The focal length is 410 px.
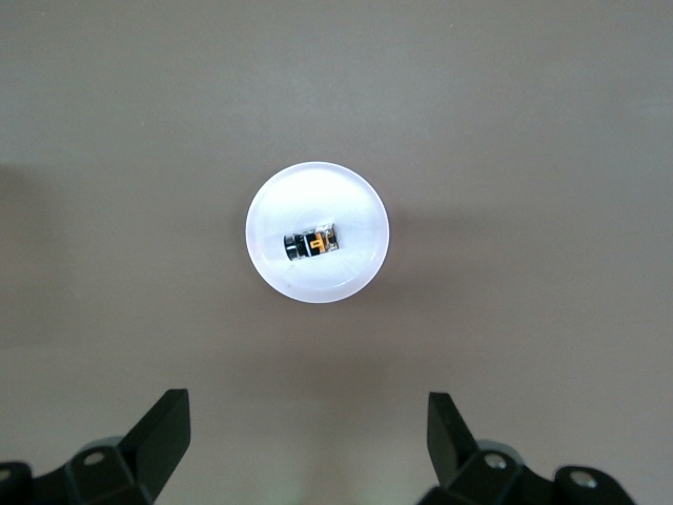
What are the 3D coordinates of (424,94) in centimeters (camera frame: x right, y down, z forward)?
(10.5, -19.7, 49.9)

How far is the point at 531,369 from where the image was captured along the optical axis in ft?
1.903

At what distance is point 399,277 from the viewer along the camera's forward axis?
553mm

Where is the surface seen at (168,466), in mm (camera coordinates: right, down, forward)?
(-56, 70, 132)

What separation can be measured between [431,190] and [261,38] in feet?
0.919

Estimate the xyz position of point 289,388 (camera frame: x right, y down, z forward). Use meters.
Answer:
(-0.072, 0.196, 0.593)

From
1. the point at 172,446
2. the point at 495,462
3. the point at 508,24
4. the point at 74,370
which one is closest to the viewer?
the point at 495,462

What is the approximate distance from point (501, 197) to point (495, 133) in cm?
8.1

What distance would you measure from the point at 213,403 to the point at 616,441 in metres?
0.602

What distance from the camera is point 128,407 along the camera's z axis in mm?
603

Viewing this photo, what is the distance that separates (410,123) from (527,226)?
0.206 m

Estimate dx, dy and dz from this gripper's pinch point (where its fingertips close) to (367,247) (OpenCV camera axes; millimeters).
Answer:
(48, -68, 375)

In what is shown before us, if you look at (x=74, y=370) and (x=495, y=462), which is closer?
(x=495, y=462)

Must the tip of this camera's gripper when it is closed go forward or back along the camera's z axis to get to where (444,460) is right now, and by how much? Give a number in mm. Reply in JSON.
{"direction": "back", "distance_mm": 38}

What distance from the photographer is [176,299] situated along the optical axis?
1.851 feet

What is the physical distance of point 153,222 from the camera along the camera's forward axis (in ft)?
1.768

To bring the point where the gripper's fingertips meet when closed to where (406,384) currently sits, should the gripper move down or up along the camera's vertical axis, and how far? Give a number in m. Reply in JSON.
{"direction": "down", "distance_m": 0.129}

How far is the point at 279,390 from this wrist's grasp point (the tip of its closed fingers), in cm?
45.9

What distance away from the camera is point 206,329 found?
0.574m

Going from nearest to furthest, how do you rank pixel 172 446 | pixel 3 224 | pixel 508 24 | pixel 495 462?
pixel 495 462
pixel 172 446
pixel 508 24
pixel 3 224

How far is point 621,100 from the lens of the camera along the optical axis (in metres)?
0.498

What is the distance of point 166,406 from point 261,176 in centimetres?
42.1

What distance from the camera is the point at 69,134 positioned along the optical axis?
513 millimetres

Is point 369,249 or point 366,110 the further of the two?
point 369,249

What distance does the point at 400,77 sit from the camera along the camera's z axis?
49.4 cm

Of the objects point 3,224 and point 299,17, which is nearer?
point 299,17

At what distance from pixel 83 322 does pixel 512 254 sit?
0.604m
